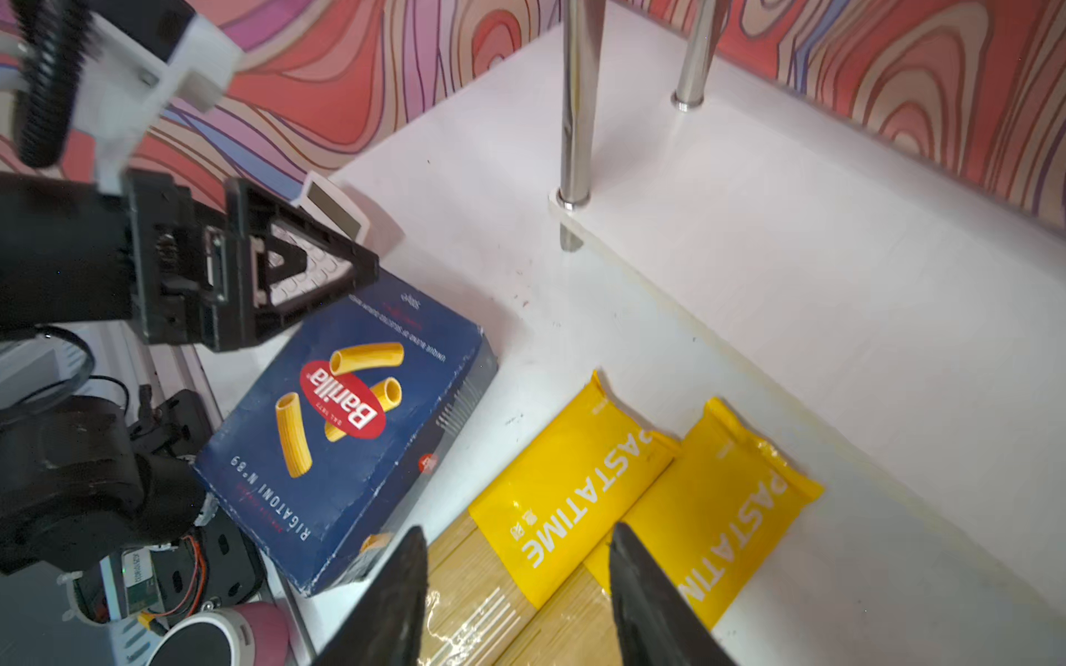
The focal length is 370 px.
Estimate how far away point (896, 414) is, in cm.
24.0
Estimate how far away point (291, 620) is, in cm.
28.9
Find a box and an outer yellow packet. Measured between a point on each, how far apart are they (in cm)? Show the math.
Box: pixel (316, 465), depth ~ 26.6 cm
Outer yellow packet: pixel (546, 511), depth ~ 27.4 cm
Gap in the image plane ~ 16.7 cm
Depth gap = 27.4 - 26.6 = 0.8 cm
Total distance = sqrt(gap in the image plane**2 + depth gap**2) = sqrt(16.7**2 + 0.8**2) = 16.7 cm
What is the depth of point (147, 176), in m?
0.142
